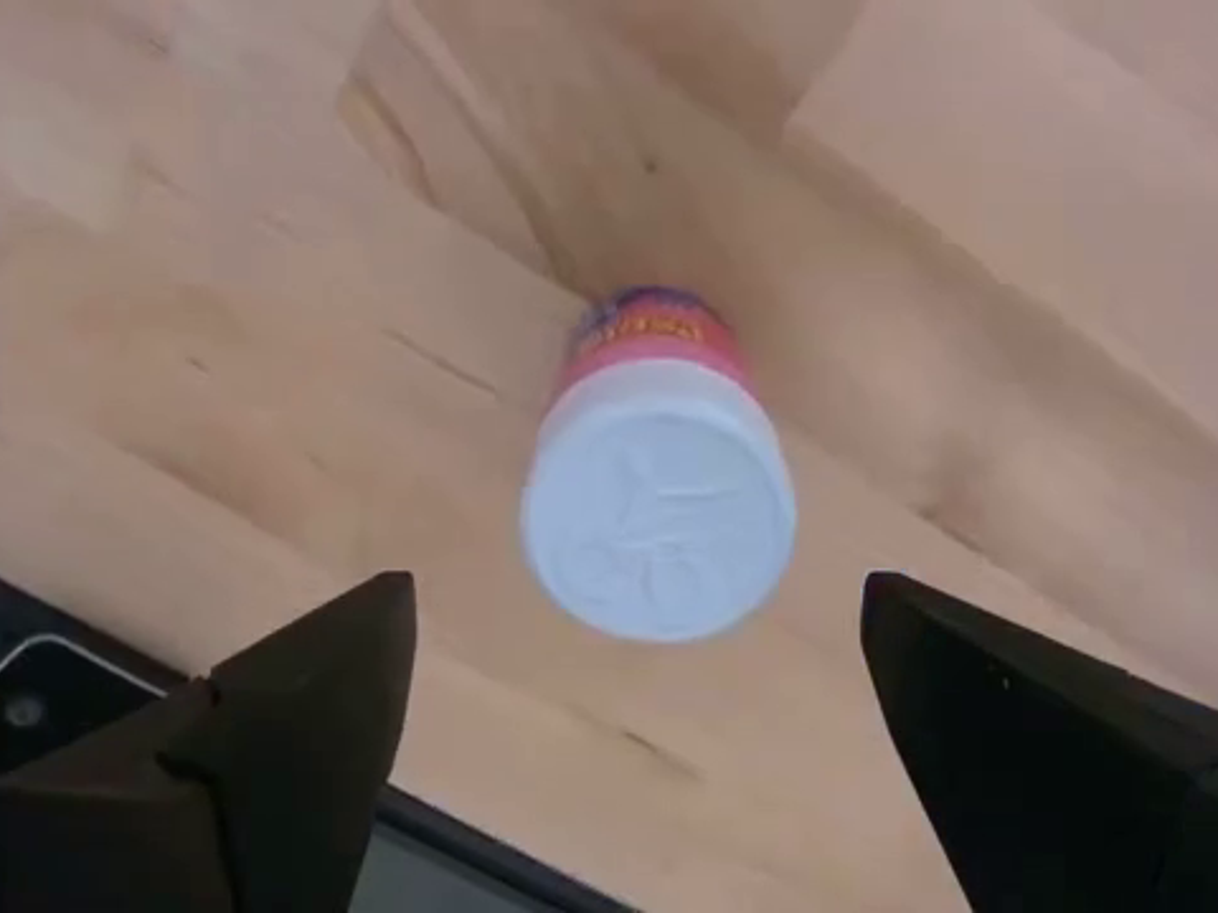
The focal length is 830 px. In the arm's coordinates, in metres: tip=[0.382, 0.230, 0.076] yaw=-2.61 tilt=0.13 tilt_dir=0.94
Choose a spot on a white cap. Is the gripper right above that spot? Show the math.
White cap: at (658, 508)
Going straight down, the gripper lands at: (651, 587)
Error right in the image ≈ 0.000 m
Error up in the image ≈ 0.012 m
Image right, in the arm's axes = (cos(yaw), sin(yaw)) = (cos(-2.61), sin(-2.61)) = (-0.862, -0.507)
Image up, in the arm's axes = (-sin(yaw), cos(yaw)) = (0.507, -0.862)
Move = error right × image right + error up × image up = 0.000 × (-0.862, -0.507) + 0.012 × (0.507, -0.862) = (0.006, -0.010) m
New position = tip + move = (0.382, 0.230) + (0.006, -0.010) = (0.388, 0.220) m
Distance to move = √(0.006² + (-0.010)²) = 0.012 m
Lined up (within 0.02 m)? 0.012 < 0.02, so yes
